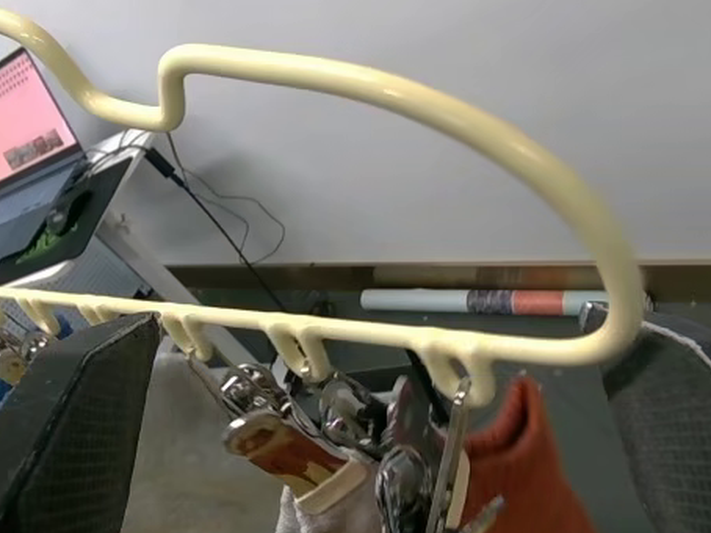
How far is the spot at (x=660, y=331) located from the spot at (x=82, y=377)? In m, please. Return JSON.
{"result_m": 0.075}
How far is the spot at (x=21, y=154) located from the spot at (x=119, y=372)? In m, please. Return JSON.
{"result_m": 1.306}
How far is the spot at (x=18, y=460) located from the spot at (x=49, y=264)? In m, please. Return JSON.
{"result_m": 0.989}
